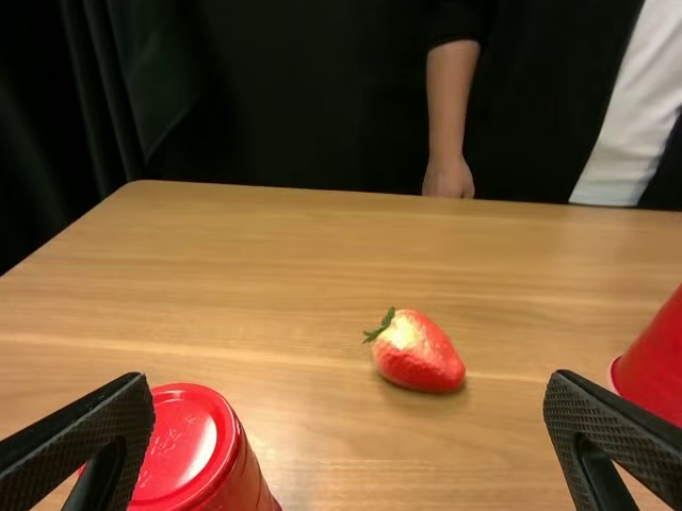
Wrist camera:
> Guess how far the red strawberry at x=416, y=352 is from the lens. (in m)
0.313 metres.
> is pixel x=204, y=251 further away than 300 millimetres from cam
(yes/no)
Yes.
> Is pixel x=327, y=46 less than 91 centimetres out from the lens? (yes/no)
Yes.
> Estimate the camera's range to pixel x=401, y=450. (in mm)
288 millimetres.
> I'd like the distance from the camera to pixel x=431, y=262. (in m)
0.487 metres.
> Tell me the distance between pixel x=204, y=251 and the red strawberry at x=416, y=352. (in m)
0.295 metres.
